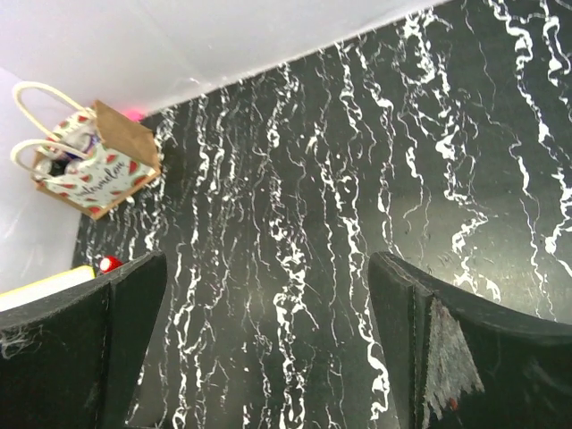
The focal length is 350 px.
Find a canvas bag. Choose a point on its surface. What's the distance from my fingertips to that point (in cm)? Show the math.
Where the fingertips would meet: at (267, 257), depth: about 14.9 cm
Canvas bag: at (120, 164), depth: about 75.3 cm
Ahead = object depth - fingertip depth = 75.3 - 14.9 = 60.4 cm
Right of the fingertips: about -35.0 cm
Down from the fingertips: about -13.1 cm
Distance = sqrt(ahead^2 + right^2 + down^2) = sqrt(60.4^2 + (-35.0)^2 + (-13.1)^2) = 71.0 cm
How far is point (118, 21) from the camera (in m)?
0.68
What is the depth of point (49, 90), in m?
0.76
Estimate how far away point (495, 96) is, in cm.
52.9
